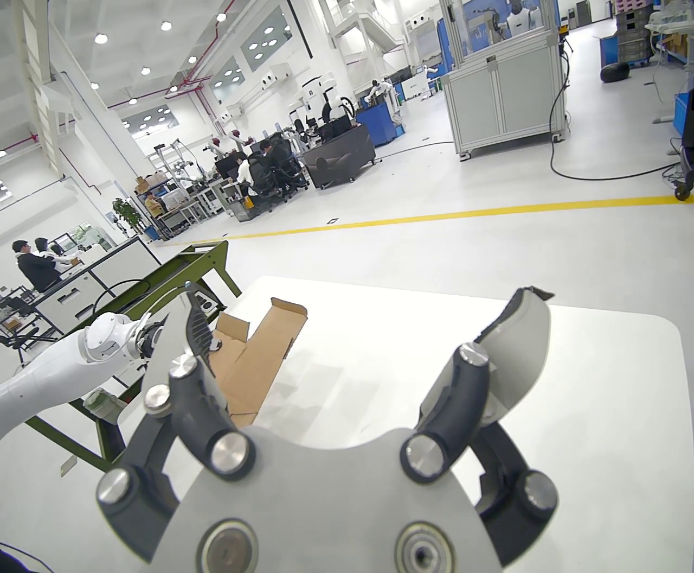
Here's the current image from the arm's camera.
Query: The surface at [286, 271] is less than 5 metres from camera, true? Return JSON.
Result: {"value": true}
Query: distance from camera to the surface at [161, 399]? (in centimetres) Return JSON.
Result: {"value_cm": 7.6}
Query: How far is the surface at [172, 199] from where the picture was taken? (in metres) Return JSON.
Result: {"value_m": 5.601}
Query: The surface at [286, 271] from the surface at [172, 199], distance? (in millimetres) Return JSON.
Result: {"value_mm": 4711}
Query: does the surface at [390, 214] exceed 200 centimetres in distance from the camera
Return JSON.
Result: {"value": true}
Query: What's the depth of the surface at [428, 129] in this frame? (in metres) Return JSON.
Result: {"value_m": 4.484}
